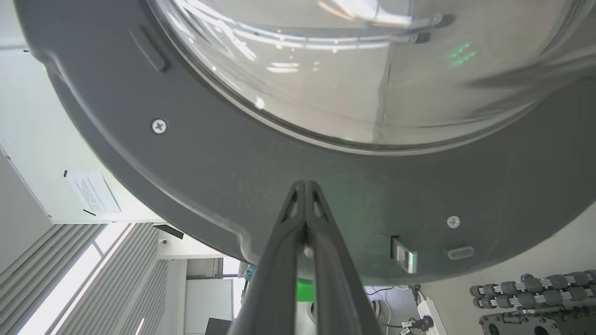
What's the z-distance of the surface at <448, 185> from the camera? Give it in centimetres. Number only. 15
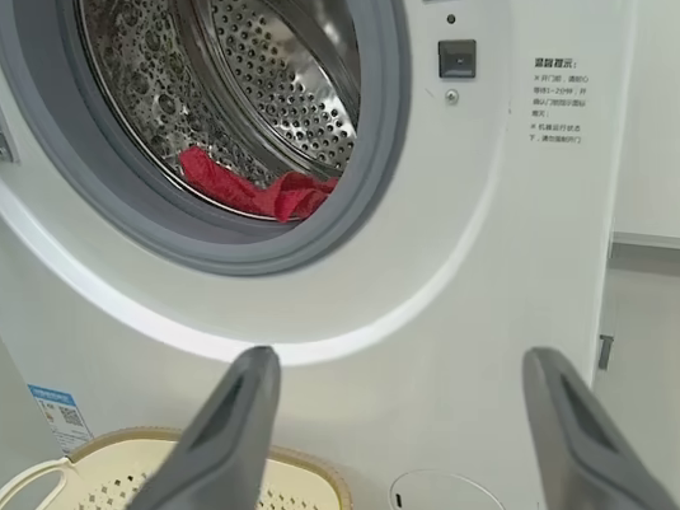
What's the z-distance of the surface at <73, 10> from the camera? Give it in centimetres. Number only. 50
